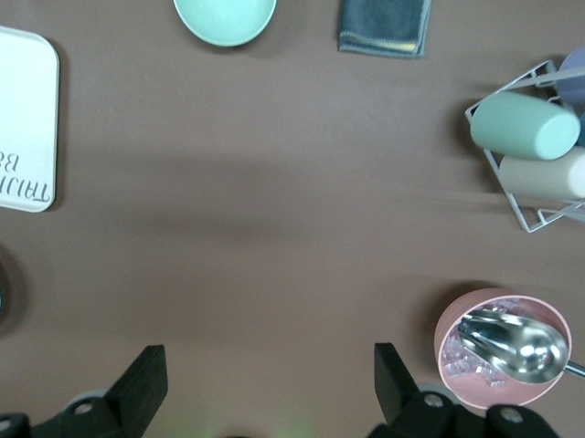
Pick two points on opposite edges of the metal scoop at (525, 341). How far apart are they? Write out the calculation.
Real span ≈ 9.4 cm
Edges: (509, 375), (537, 320)
Span in the image = √((537 - 509)² + (375 - 320)²) = 62 px
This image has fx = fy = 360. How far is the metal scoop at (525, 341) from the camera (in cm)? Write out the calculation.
Depth = focal length × real span / span in the image = 360 × 9.4 / 62 = 54.6 cm
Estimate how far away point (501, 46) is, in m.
0.51
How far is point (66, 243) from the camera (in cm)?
58.5
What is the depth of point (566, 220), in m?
0.57
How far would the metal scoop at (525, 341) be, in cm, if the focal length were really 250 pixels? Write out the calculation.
Depth = focal length × real span / span in the image = 250 × 9.4 / 62 = 37.9 cm
